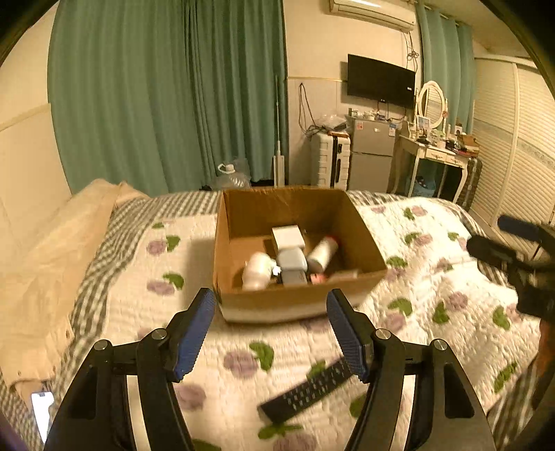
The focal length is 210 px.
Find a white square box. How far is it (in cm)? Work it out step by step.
Location: (287, 237)
Edge pixels: (274, 239), (302, 236)
Apparent size = √((302 - 274)² + (239 - 236)²) = 28 px
Physical size ≈ 5.1 cm
Depth = focal length × physical size / apparent size = 210 × 5.1 / 28 = 38.2 cm
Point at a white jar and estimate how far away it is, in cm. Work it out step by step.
Location: (257, 271)
Edge pixels: (245, 265), (271, 283)
Apparent size = √((271 - 245)² + (283 - 265)²) = 32 px
Physical size ≈ 4.7 cm
Depth = focal length × physical size / apparent size = 210 × 4.7 / 32 = 30.8 cm
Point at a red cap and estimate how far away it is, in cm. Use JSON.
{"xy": [332, 239], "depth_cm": 37.5}
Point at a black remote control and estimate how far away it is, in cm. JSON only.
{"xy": [307, 390], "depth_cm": 21.4}
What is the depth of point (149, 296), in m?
0.281
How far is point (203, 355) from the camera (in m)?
0.249
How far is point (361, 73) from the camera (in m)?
1.397
